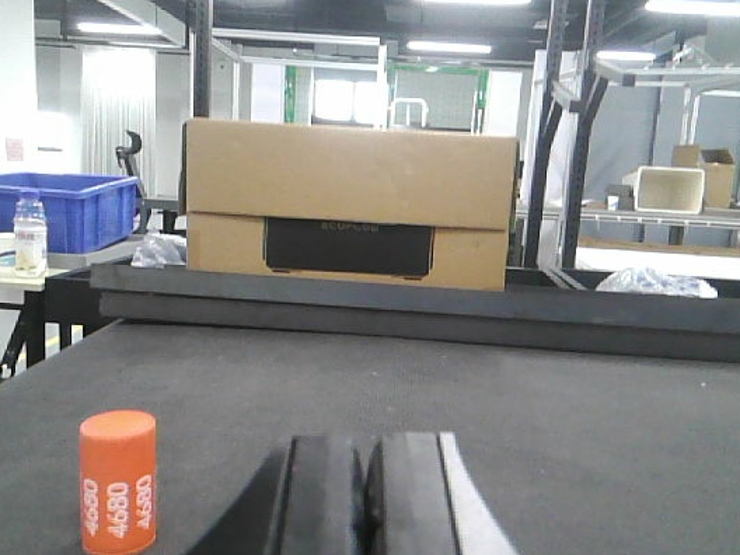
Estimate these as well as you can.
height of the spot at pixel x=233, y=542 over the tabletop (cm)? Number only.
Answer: 19.8
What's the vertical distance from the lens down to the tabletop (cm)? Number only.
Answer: 24.4
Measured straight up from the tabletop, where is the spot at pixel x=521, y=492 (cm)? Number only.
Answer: 0.0
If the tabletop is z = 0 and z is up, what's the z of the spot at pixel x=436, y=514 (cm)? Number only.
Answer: 19.9
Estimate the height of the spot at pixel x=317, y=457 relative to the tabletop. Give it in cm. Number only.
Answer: 20.1
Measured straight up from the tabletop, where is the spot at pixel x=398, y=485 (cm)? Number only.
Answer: 20.0
